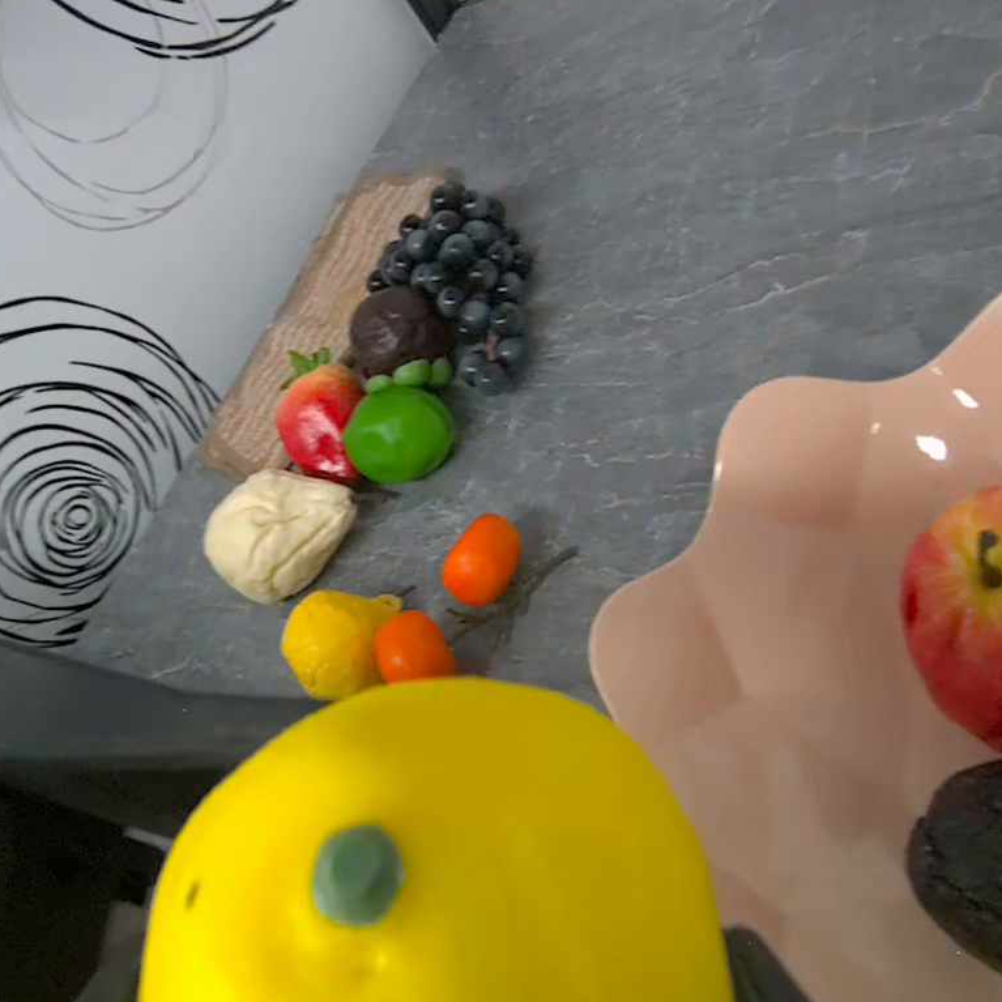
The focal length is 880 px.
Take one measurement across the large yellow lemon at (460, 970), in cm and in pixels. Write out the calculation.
Physical size ≈ 4.9 cm
Edge pixels: (141, 970), (728, 970)
Apparent size = 728 − 141 = 587 px
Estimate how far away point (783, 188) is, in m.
0.451
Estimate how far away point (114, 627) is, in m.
0.622
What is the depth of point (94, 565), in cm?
71.7
